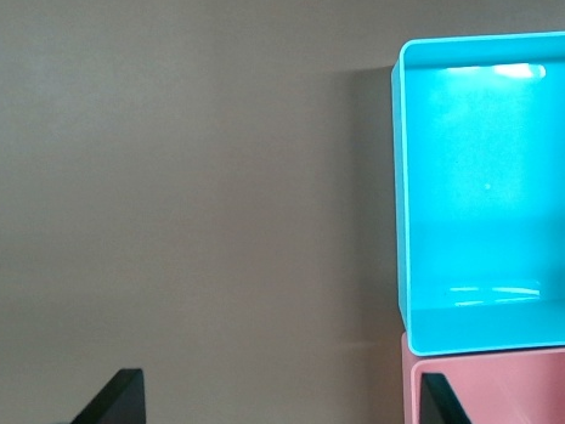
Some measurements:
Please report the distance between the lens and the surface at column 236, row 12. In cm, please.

Somewhere near 52.5 cm.

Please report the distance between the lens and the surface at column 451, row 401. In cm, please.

Somewhere near 12.5 cm.

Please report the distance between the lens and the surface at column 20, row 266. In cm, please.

Somewhere near 59.0 cm.

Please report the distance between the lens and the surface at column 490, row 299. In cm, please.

Somewhere near 57.4 cm.

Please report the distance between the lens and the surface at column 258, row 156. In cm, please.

Somewhere near 55.2 cm.

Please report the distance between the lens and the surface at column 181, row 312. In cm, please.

Somewhere near 59.1 cm.

